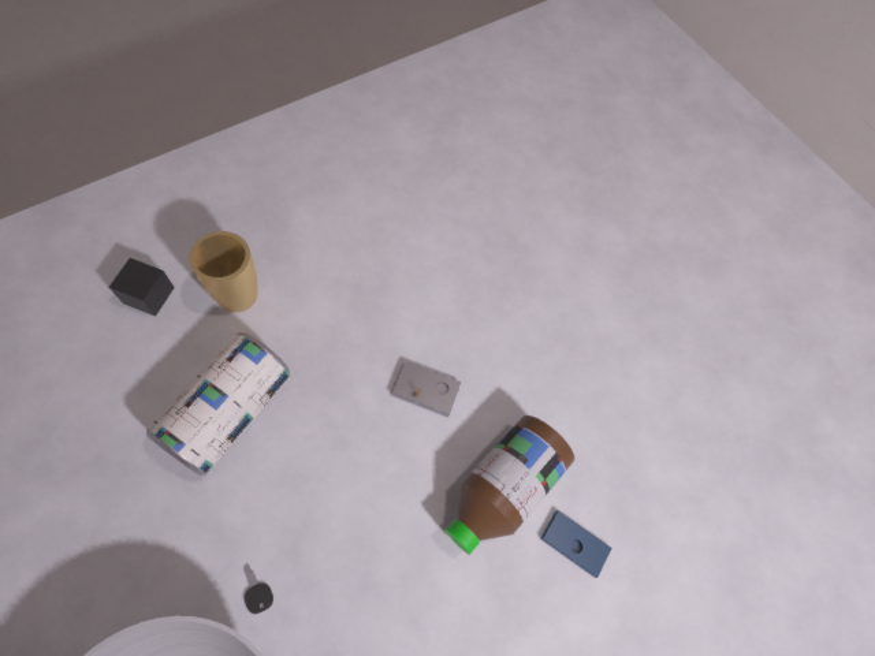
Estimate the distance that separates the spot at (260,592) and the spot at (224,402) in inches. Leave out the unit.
6.7
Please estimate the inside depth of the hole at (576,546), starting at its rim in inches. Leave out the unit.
0.2
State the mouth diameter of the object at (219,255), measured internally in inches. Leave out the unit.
1.8
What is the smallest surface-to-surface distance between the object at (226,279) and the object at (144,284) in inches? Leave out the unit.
1.6
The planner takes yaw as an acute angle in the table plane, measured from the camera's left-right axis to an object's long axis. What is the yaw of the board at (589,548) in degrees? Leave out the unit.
34
